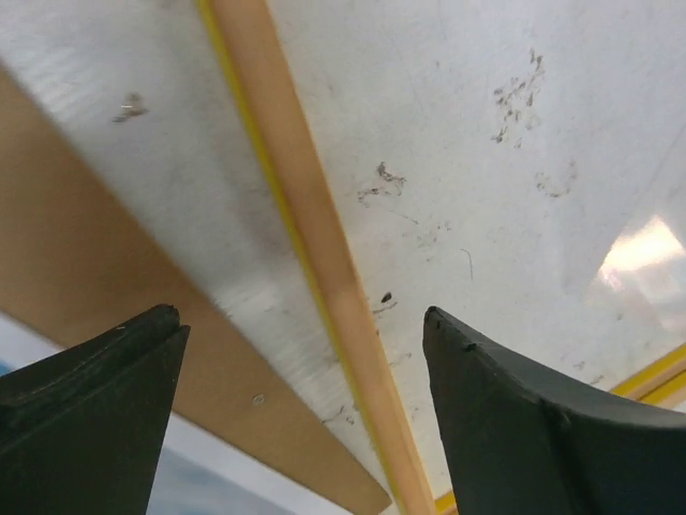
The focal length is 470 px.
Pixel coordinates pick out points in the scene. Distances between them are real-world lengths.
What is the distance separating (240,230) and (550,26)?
14.9 centimetres

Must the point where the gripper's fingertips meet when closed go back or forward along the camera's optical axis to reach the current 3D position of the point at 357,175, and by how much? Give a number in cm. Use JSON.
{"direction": "forward", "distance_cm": 3.3}

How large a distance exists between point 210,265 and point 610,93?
194 mm

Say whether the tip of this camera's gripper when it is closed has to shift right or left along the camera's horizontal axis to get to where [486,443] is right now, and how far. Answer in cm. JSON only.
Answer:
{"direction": "right", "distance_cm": 4.3}

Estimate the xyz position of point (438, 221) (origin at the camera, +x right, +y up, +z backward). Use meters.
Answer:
(0.041, 0.016, -0.205)

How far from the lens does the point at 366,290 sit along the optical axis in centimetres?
20.2

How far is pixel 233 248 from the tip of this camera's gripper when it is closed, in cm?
4.2

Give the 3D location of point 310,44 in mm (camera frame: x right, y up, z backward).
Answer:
(-11, 72, -157)

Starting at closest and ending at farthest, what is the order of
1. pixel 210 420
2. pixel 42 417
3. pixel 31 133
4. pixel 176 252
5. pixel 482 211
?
pixel 42 417
pixel 31 133
pixel 176 252
pixel 210 420
pixel 482 211

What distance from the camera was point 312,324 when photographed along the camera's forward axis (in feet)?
0.646

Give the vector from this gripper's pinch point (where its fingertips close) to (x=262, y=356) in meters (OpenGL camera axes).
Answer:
(-0.020, -0.023, -0.043)

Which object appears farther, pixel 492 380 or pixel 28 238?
pixel 28 238

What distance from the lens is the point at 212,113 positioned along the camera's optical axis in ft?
0.498

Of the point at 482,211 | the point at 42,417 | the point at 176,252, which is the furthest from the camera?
the point at 482,211

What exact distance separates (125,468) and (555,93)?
8.35 inches

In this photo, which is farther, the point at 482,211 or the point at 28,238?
the point at 482,211

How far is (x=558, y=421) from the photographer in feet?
0.218

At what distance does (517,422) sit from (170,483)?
168 mm

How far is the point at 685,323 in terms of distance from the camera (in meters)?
0.313

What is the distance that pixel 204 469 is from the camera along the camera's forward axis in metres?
0.197

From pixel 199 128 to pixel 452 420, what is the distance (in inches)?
4.63

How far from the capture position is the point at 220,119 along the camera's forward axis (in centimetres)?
15.3

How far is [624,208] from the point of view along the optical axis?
0.250m

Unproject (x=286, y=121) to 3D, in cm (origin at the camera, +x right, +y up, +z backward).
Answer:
(-2.0, 4.7, -16.1)

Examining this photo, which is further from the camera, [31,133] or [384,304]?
[384,304]

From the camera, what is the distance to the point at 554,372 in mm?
92

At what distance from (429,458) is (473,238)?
0.129 metres
